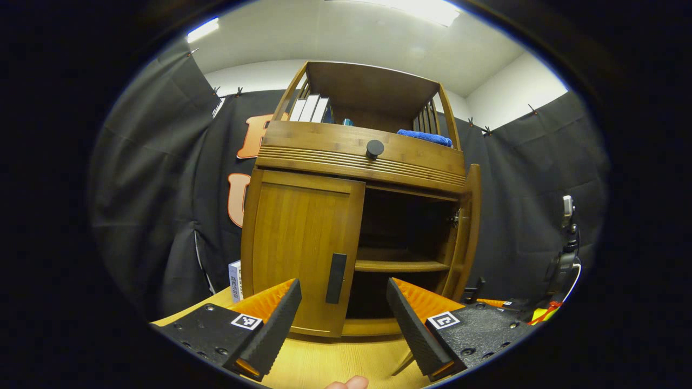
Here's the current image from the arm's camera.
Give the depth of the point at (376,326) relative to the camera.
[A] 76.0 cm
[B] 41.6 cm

[B] 41.6 cm

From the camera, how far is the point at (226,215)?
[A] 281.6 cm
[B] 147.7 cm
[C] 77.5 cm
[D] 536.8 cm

[C] 77.5 cm

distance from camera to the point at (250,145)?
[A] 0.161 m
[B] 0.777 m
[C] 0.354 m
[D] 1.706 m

[B] 0.777 m

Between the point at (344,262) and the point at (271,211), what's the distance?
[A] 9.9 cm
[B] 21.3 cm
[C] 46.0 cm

[B] 21.3 cm

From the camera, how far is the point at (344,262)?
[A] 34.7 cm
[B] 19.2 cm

[A] 34.7 cm

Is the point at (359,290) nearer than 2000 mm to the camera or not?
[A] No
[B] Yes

[B] Yes

